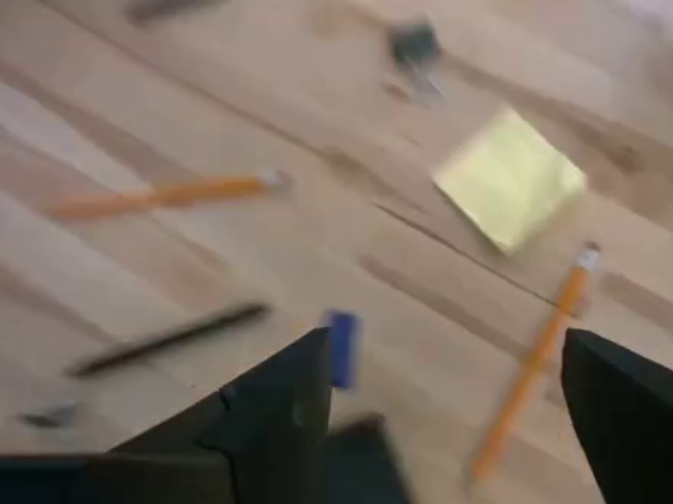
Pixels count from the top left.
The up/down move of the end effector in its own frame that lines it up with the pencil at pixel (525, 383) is 13.1 centimeters down.
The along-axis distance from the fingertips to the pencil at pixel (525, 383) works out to 18.6 centimeters.
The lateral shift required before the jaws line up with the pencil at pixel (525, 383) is 6.6 centimeters to the right.
